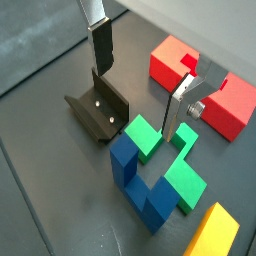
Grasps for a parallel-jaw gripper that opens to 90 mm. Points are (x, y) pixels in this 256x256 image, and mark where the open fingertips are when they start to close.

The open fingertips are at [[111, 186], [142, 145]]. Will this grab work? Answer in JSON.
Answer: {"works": true}

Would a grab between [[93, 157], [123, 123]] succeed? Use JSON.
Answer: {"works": false, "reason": "misses"}

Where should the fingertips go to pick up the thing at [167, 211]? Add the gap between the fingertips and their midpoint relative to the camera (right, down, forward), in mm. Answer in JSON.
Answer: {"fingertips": [[114, 189], [147, 152]], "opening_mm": 68, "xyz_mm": [10, 48, 237]}

